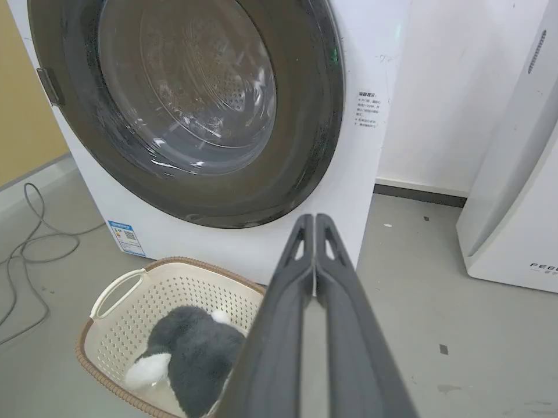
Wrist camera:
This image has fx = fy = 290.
Estimate the camera's range to the door @ (310,115).
A) 0.218 metres B) 0.366 metres C) 0.613 metres

B) 0.366 metres

How far into the scene is the spot at pixel (521,24), counting from the camera?
A) 1.563 metres B) 0.972 metres C) 0.605 metres D) 0.376 metres

C) 0.605 metres

Tell me how far into the scene the spot at pixel (219,282) sits, measured from the camera.
A) 2.707 metres B) 0.586 metres C) 5.817 metres D) 1.260 metres

B) 0.586 metres

how far between the spot at pixel (353,85) and the door @ (310,115)
A) 0.123 metres B) 0.068 metres

B) 0.068 metres

How far is the spot at pixel (219,282) located from the spot at pixel (454,172)?
A) 0.789 metres B) 1.457 metres

A) 0.789 metres

the depth at the spot at pixel (411,194)?
A) 1.470 metres B) 0.969 metres

B) 0.969 metres

what is distance between the spot at pixel (521,24) and the spot at pixel (110,322)
A) 0.677 metres B) 1.093 metres C) 2.851 metres D) 1.766 metres

B) 1.093 metres

